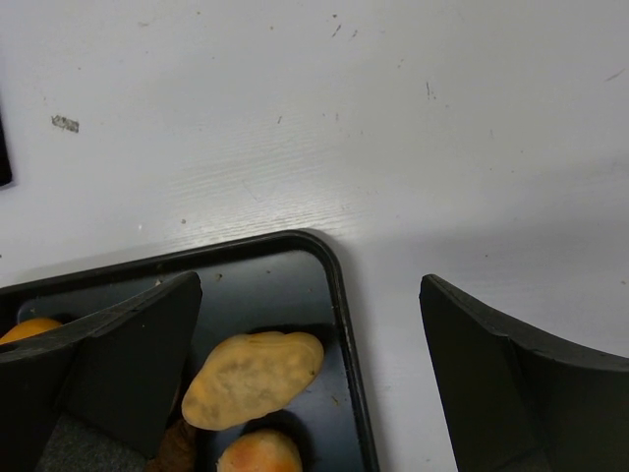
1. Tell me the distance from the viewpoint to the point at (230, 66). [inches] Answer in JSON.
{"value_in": 12.4}
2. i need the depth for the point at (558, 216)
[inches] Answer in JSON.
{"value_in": 10.6}
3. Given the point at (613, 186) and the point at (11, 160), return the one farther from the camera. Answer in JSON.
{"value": "point at (11, 160)"}
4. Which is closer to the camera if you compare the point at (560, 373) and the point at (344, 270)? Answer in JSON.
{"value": "point at (560, 373)"}
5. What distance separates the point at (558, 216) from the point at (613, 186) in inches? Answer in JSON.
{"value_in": 1.6}
